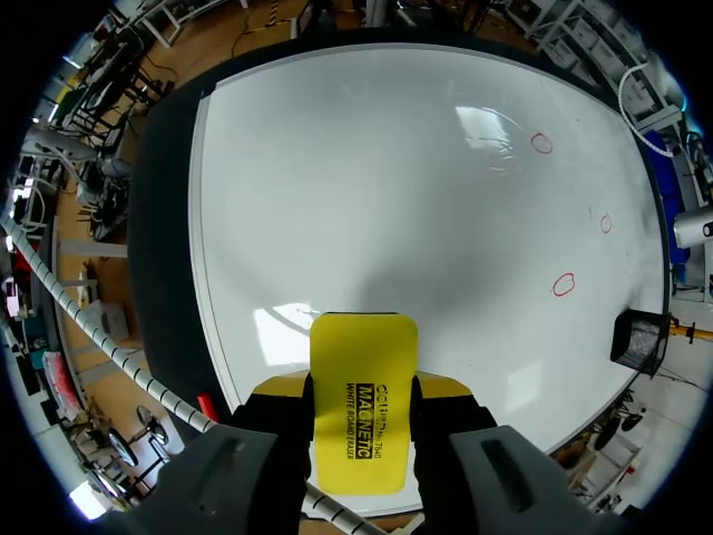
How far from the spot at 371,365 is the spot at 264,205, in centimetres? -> About 15.6 centimetres.
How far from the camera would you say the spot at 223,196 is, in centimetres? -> I'd say 18.1 centimetres.
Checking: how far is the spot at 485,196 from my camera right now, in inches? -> That's 7.2 inches.
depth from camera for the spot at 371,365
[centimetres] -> 9.3 centimetres.
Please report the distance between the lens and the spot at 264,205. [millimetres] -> Close to 181 millimetres.
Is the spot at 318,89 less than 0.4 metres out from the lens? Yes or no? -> yes
